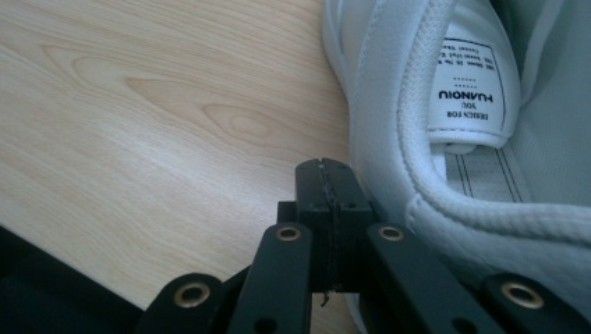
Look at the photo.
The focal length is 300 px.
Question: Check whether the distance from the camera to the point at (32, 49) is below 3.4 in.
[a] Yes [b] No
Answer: b

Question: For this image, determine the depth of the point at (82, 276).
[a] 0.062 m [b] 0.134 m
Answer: b

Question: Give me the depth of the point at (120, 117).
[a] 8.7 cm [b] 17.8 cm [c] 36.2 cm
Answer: b

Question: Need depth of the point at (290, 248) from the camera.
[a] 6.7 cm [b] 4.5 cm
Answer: a

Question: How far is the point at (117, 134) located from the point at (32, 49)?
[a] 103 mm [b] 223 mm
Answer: a

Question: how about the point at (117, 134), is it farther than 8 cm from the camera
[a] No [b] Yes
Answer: b

